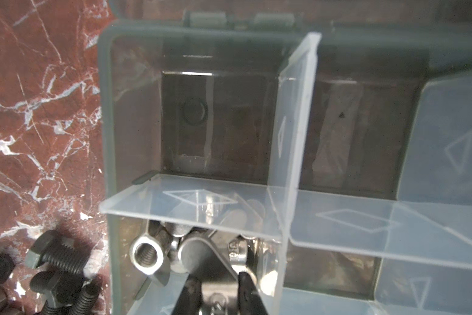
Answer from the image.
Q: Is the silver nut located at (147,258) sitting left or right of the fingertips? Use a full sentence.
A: To center on the silver nut located at (147,258), the arm must translate left.
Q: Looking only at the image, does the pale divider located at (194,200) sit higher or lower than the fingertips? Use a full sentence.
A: In the image, the pale divider located at (194,200) appears higher than the fingertips.
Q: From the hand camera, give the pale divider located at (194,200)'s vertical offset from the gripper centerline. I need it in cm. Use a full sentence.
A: Relative to where the jaws point in the wrist view, the pale divider located at (194,200) is 3.1 cm up.
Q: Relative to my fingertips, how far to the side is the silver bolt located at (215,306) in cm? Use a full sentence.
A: For the fingers to line up with the silver bolt located at (215,306), the hand should shift 0.1 cm to the left.
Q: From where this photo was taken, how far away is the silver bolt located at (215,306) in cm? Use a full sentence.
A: The range from the camera to the silver bolt located at (215,306) is 7.9 cm.
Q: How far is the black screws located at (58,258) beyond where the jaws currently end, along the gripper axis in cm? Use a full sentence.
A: The along-axis distance from the fingertips to the black screws located at (58,258) works out to 3.7 cm.
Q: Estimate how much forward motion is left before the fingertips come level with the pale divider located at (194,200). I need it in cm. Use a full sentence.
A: Projected onto the approach axis, the distance from the fingertips to the pale divider located at (194,200) comes to 1.5 cm.
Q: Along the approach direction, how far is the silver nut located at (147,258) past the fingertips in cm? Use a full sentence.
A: Only counting the approach direction, the silver nut located at (147,258) is forward of the fingertip plane by 1.2 cm.
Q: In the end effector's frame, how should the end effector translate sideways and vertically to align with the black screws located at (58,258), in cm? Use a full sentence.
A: Aligning the claw with the black screws located at (58,258) in the end effector's frame takes 11.2 cm to the left and 3.2 cm down.
